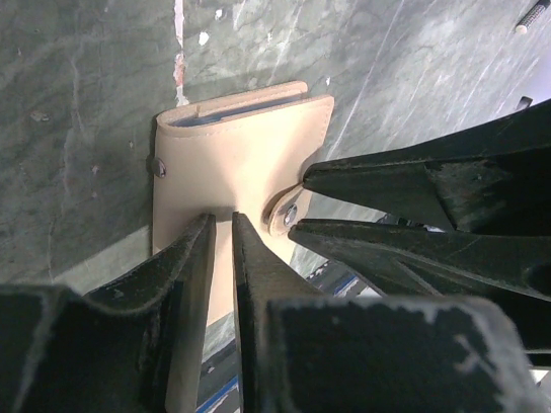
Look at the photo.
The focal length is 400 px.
Under 5cm from my fingertips to the wallet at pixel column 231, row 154? Format: JSON
=> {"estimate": true}
